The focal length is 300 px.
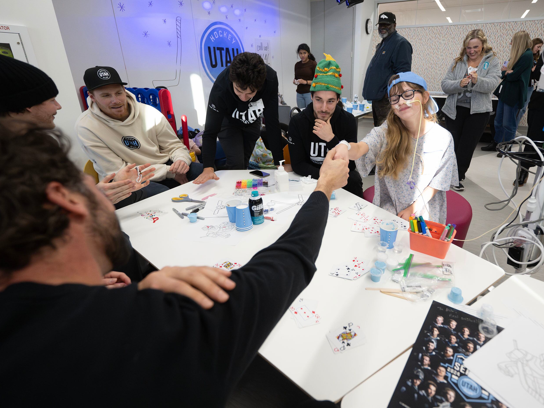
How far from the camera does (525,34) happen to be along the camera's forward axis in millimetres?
3588

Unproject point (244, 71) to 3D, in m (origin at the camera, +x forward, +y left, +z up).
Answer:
(2.21, 0.20, 0.98)

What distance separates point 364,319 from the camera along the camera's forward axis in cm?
94

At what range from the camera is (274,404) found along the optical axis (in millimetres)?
1493

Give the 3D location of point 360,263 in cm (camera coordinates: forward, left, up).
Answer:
(119, -36, -24)

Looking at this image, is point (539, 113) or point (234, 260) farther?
point (539, 113)

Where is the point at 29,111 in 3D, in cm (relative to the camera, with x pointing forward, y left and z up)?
(173, 139, 53)

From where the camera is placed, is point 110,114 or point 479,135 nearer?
point 110,114

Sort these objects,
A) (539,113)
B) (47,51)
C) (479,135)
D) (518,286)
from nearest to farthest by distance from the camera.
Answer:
1. (518,286)
2. (47,51)
3. (479,135)
4. (539,113)

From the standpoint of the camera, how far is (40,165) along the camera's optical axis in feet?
1.57

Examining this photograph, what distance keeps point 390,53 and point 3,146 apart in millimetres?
4125

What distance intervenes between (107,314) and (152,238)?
1.09 m

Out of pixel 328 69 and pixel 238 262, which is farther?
pixel 328 69

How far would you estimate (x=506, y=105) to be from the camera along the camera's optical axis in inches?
164

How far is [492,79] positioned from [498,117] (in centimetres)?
169

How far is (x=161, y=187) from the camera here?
2.39m

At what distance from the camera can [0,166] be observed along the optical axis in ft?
1.43

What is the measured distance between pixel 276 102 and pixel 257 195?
1.23 meters

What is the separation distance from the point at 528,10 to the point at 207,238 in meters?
8.56

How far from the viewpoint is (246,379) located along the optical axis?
1612 millimetres

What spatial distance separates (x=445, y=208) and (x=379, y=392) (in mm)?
1502

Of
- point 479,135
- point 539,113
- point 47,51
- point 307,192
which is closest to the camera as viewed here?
point 307,192

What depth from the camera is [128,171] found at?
1.83 metres
